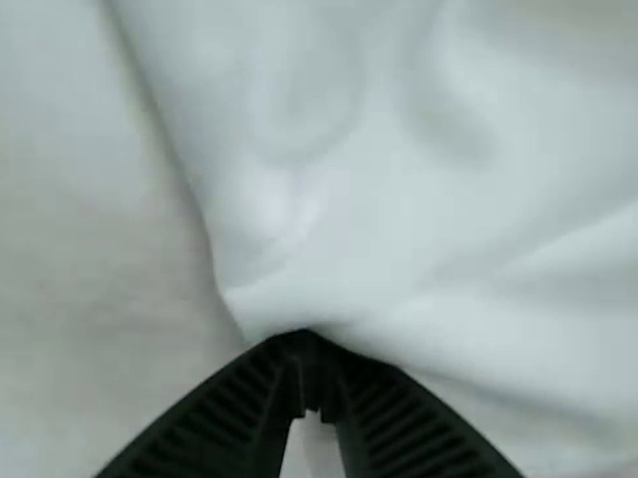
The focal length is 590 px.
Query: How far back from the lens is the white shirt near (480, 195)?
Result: 125 mm.
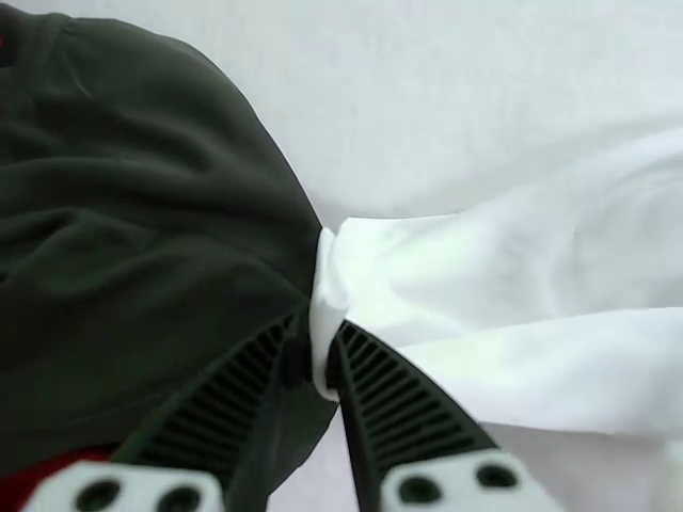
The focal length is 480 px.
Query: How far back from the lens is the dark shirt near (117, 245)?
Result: 145 mm.
